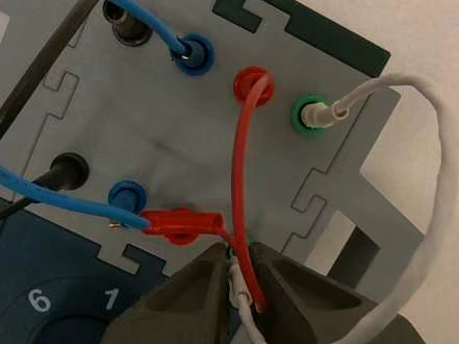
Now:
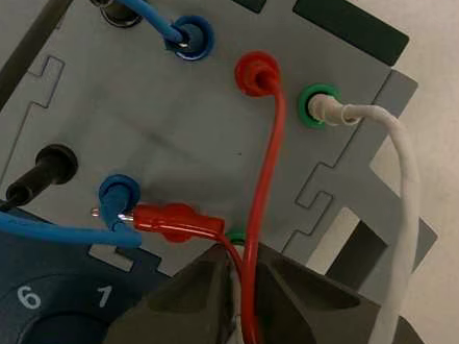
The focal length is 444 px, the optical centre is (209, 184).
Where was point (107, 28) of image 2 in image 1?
[118, 46]
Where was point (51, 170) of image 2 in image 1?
[65, 174]
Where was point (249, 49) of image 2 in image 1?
[246, 65]
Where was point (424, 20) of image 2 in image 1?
[408, 45]
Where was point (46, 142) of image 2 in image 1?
[60, 150]
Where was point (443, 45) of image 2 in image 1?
[429, 68]
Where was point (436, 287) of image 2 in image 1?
[434, 302]
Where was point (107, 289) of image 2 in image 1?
[114, 292]
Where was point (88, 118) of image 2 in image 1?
[100, 128]
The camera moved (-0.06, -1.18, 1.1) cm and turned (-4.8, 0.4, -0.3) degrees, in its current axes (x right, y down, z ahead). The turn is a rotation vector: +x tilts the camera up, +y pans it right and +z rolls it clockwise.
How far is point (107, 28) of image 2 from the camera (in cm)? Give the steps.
Same point in image 1: (118, 46)
Lens distortion: small
With the camera's turn undone = (118, 46) rotated by (4.8, -0.4, 0.3) degrees = (113, 3)
Shift in y = 3 - 28 = -25 px
Pixels from centre = 3 - 184 = -181 px
Depth = (focal length * move down - pixels from centre * move ahead) / shift = (444 * (-1.18) - (-181) * 1.1) / (-25) = (-523.92 - (-199.1)) / (-25) = -324.82 / (-25) = 13.0 cm
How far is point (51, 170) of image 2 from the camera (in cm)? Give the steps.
Same point in image 1: (65, 174)
Lens distortion: small
With the camera's turn undone = (65, 174) rotated by (4.8, -0.4, 0.3) degrees = (61, 136)
Shift in y = 136 - 170 = -34 px
Pixels from centre = 136 - 184 = -48 px
Depth = (focal length * move down - pixels from centre * move ahead) / shift = (444 * (-1.18) - (-48) * 1.1) / (-34) = (-523.92 - (-52.8)) / (-34) = -471.12 / (-34) = 13.9 cm
